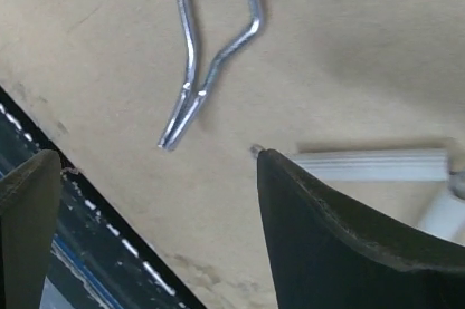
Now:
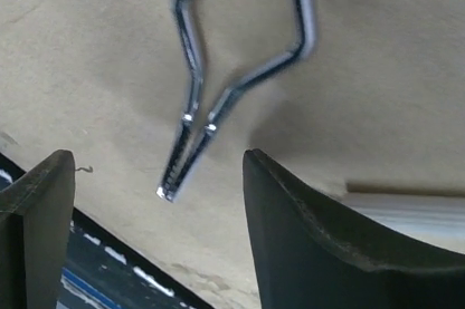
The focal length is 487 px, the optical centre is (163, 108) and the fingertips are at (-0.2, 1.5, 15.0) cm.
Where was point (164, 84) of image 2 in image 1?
[174, 65]
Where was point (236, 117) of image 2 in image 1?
[219, 89]
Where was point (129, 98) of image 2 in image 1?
[150, 81]
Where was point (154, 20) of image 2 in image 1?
[169, 14]
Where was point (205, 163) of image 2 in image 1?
[199, 136]
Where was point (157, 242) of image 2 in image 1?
[163, 230]
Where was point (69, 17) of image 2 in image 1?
[117, 16]
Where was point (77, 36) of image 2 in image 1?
[121, 30]
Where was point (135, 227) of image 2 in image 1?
[148, 213]
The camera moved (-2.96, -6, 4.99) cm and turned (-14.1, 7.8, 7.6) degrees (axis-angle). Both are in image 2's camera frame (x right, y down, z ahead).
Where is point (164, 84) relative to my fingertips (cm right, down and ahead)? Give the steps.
Match in image 1: (174, 65)
Lens distortion: small
With the camera's turn undone = (174, 65) rotated by (14.1, -7.8, -7.6) degrees = (92, -58)
Shift in y = -58 - 84 = -142 px
Pixels from centre = -58 - 108 = -166 px
Depth = (focal length * move down - pixels from centre * move ahead) / shift = (487 * (-6) - (-166) * 4.99) / (-142) = (-2922 - (-828.34)) / (-142) = -2093.66 / (-142) = 14.7 cm
Right of the camera = (x - centre x) * depth / focal length = (164 - 163) * 14.7 / 487 = 0.0 cm
Down from the camera = (y - centre y) * depth / focal length = (84 - 108) * 14.7 / 487 = -0.7 cm
From the fingertips = (right, down, depth) - fingertips = (0.0, -0.7, 14.7) - (-0.2, 1.5, 15.0) = (0.2, -2.2, -0.3) cm
Between the fingers? no
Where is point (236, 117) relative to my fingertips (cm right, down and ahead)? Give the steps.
Match in image 1: (219, 89)
Lens distortion: small
With the camera's turn undone = (219, 89) rotated by (14.1, -7.8, -7.6) degrees = (142, -37)
Shift in y = -37 - 117 = -154 px
Pixels from centre = -37 - 108 = -145 px
Depth = (focal length * move down - pixels from centre * move ahead) / shift = (487 * (-6) - (-145) * 4.99) / (-154) = (-2922 - (-723.55)) / (-154) = -2198.45 / (-154) = 14.3 cm
Right of the camera = (x - centre x) * depth / focal length = (236 - 163) * 14.3 / 487 = 2.1 cm
Down from the camera = (y - centre y) * depth / focal length = (117 - 108) * 14.3 / 487 = 0.3 cm
From the fingertips = (right, down, depth) - fingertips = (2.1, 0.3, 14.3) - (-0.2, 1.5, 15.0) = (2.3, -1.2, -0.7) cm
Between the fingers? maybe
